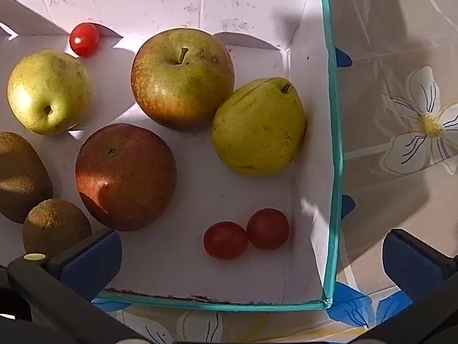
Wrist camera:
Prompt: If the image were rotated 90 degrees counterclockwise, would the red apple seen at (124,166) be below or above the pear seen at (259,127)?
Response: below

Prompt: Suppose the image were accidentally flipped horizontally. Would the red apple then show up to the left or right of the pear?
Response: right

